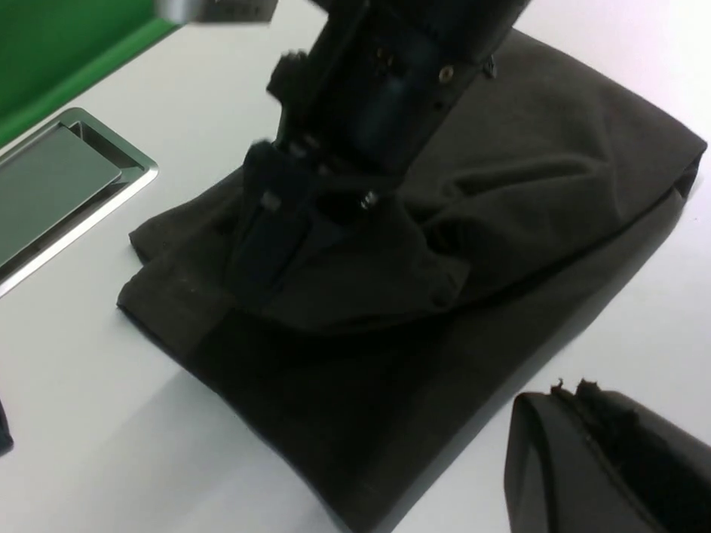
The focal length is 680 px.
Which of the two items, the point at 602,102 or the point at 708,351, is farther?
the point at 602,102

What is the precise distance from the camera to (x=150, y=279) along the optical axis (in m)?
0.45

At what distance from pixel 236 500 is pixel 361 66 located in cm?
24.3

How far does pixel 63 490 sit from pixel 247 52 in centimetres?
37.7

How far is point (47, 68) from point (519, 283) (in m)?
0.41

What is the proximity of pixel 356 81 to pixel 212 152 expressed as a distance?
0.28 m

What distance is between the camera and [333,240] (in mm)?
290

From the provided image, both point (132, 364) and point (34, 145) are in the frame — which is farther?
point (34, 145)

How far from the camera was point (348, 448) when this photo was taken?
0.38 m

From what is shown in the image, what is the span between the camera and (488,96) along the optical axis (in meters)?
0.48

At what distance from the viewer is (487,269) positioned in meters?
0.41

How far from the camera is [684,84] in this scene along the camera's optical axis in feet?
1.70

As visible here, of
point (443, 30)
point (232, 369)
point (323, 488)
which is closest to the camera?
point (443, 30)

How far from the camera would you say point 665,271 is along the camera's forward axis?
43.0 centimetres

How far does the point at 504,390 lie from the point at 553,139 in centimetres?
16.7

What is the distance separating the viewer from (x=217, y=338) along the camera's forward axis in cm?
42.4

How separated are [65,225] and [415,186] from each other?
0.26 meters

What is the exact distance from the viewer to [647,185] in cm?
45.2

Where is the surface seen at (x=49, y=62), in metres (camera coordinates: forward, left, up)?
(0.543, 0.249, 0.166)

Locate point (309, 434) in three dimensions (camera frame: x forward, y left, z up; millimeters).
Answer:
(383, 26, -95)

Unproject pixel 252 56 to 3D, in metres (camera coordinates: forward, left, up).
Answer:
(0.577, 0.087, 0.179)

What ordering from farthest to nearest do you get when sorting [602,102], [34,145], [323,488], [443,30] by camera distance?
[34,145]
[602,102]
[323,488]
[443,30]

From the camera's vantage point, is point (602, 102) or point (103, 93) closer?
point (602, 102)
